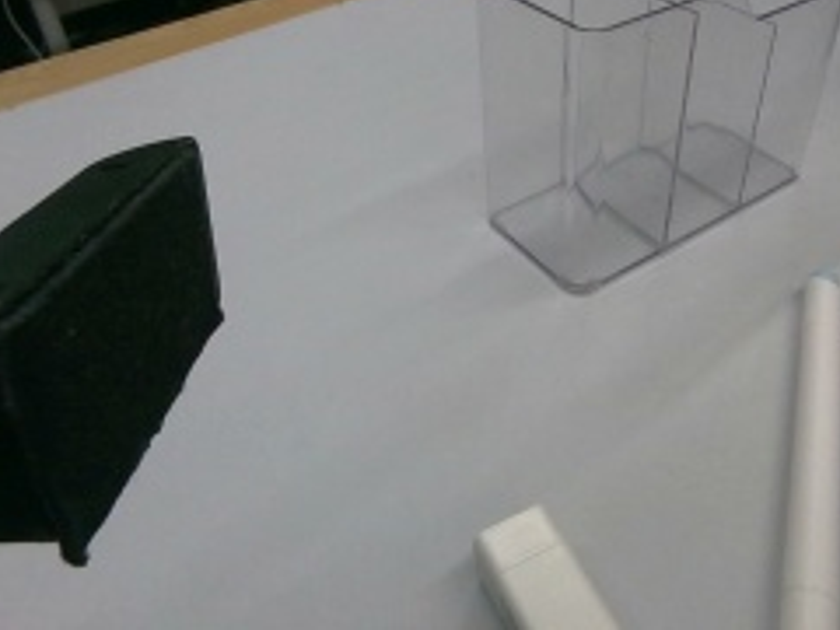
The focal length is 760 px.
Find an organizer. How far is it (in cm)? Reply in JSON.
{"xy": [659, 26], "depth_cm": 22.4}
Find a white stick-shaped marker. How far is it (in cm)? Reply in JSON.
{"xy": [813, 495], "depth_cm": 19.7}
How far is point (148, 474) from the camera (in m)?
0.222
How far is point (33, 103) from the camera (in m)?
0.410
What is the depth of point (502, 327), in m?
0.265
